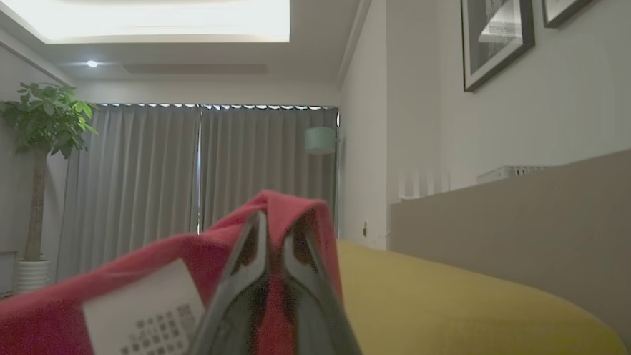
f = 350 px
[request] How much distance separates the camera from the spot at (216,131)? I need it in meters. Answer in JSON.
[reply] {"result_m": 3.873}
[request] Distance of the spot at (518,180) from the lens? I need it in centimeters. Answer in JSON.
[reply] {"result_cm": 79.4}
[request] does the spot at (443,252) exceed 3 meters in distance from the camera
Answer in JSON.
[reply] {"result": false}
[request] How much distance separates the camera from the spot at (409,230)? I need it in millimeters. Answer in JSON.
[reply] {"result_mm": 1490}
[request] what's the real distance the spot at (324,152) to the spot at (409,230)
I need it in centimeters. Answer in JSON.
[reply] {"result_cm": 203.4}
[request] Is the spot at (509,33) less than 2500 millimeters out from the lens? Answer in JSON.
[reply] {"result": true}
